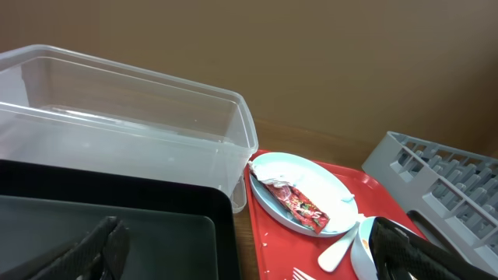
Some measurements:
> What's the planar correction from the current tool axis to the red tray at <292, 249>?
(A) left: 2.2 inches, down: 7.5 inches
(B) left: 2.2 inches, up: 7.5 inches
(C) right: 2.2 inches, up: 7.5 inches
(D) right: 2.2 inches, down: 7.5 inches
D
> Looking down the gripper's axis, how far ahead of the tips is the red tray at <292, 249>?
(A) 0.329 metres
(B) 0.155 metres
B
